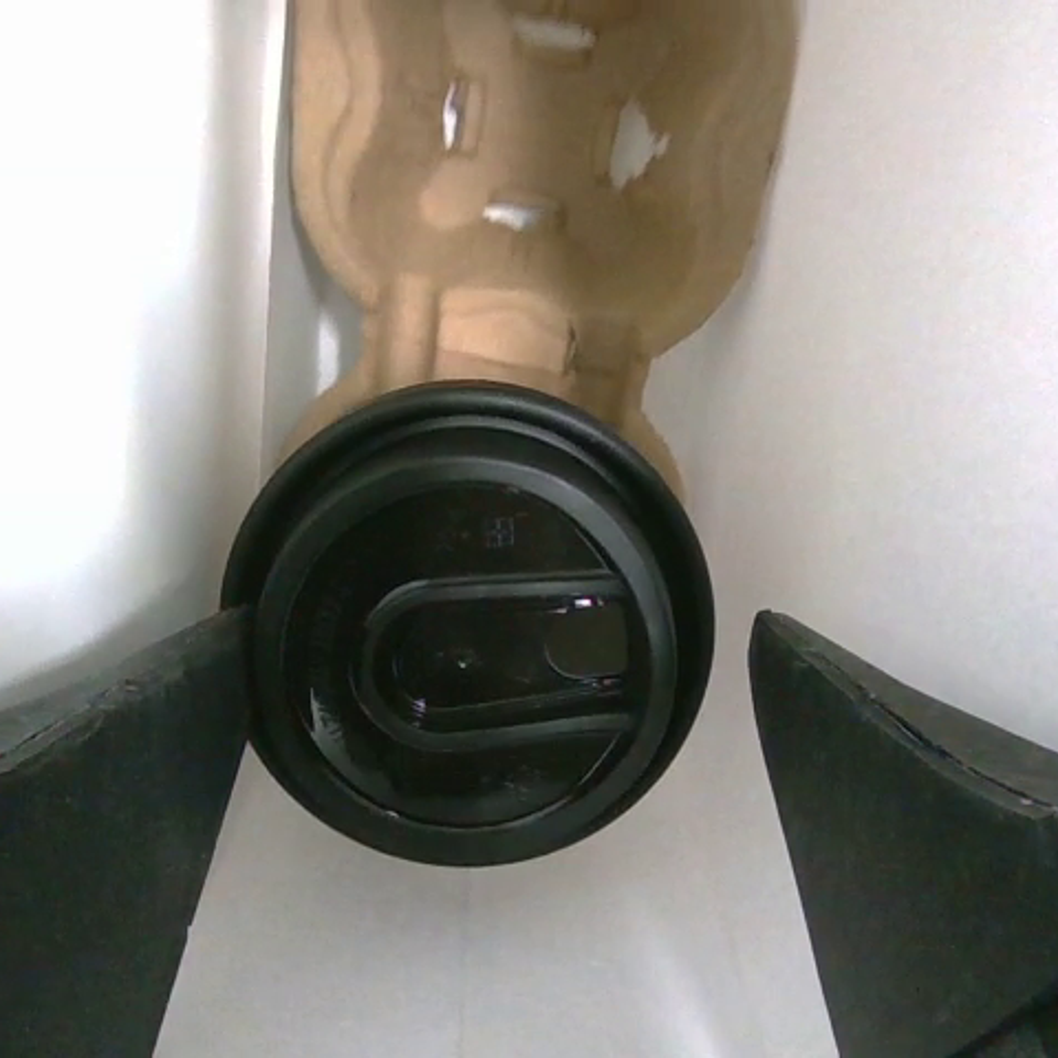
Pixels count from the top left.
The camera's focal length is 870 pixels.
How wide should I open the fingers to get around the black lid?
roughly 7.5 centimetres
